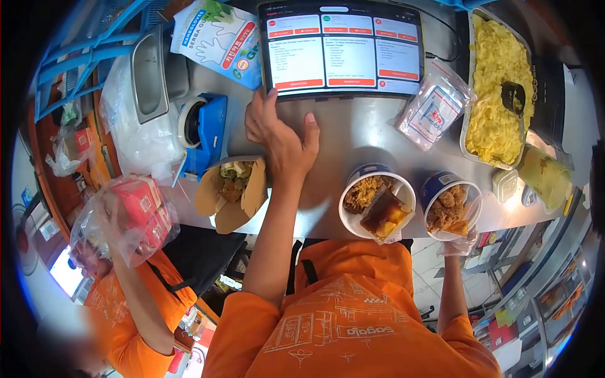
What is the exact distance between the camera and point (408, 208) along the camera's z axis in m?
0.274

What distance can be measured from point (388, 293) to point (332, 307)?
15.7 centimetres

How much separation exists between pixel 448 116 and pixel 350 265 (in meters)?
0.385

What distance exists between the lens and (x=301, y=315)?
0.261 metres

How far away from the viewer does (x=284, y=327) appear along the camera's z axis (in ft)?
0.775

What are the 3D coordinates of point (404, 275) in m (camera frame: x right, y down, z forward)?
(0.250, 0.225, 0.429)

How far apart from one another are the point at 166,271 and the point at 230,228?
0.406m

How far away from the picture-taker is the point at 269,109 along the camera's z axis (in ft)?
0.788

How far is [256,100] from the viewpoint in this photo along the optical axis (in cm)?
26.0

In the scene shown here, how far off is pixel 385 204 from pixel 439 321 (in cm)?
35.9

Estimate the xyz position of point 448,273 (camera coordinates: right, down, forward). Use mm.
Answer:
(333, 201, 343)

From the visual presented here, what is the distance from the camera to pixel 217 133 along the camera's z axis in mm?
320

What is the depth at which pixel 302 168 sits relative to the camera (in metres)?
0.312

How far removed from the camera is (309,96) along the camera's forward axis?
0.260 m

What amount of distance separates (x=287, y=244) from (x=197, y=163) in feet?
0.727

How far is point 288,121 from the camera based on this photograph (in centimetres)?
36.7

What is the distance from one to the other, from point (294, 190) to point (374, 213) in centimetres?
13.7

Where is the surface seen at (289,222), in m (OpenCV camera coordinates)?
(-0.036, 0.056, 0.336)
